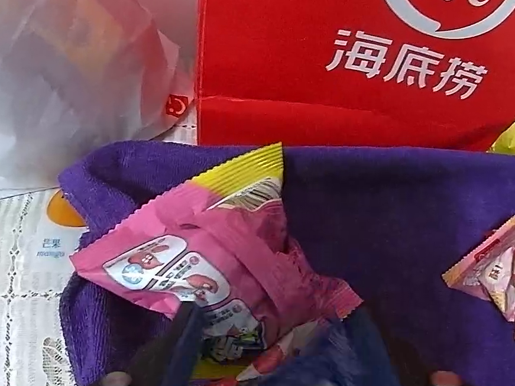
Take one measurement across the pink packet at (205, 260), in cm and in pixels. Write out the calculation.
Actual size ≈ 7.1 cm
Endpoints: (169, 190), (252, 351)
Size in pixels = √((252 − 169)² + (351 − 190)²) = 181 px
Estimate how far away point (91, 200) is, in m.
0.148
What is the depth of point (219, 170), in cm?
15.3
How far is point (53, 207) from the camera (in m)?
0.187
